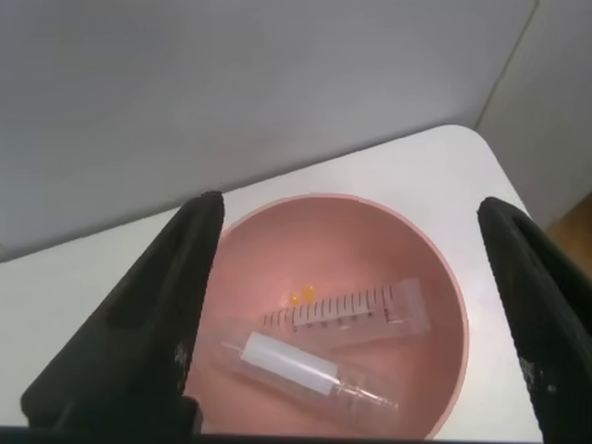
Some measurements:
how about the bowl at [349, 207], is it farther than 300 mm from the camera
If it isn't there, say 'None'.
No

